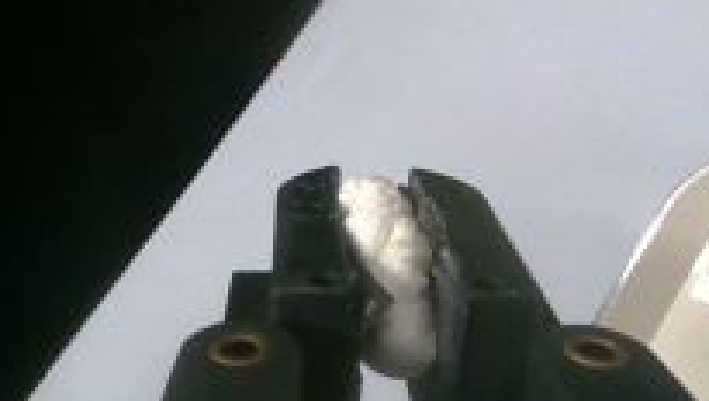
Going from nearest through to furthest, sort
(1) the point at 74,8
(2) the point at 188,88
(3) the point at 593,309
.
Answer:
(3) the point at 593,309
(1) the point at 74,8
(2) the point at 188,88

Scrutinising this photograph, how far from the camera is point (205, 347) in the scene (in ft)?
0.235

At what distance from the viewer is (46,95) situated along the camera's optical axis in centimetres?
80.9

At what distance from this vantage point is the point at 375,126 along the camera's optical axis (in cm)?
38.3

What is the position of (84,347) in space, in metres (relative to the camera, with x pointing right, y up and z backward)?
(-0.163, -0.089, -0.442)

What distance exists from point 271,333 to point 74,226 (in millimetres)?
834

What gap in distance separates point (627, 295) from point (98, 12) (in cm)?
73.4

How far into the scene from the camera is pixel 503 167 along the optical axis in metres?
0.310

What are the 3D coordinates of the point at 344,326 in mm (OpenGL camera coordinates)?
(-1, -13, -81)

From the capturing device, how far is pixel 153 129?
858 millimetres

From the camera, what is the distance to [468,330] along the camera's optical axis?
7.9 cm

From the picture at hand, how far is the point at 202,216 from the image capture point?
1.456ft

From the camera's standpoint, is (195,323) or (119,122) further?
(119,122)

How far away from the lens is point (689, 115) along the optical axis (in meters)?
0.268

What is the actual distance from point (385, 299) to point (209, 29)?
820 millimetres

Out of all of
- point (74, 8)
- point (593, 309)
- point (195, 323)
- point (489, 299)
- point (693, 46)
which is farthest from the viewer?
point (74, 8)

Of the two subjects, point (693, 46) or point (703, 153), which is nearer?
point (703, 153)

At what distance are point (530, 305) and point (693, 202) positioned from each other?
0.173 m

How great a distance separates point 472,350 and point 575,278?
7.50 inches

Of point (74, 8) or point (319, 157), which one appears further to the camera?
point (74, 8)

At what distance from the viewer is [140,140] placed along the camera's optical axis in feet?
2.804

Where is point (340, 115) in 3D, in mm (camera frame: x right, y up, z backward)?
(-8, 46, -409)

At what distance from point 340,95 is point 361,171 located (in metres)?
0.069
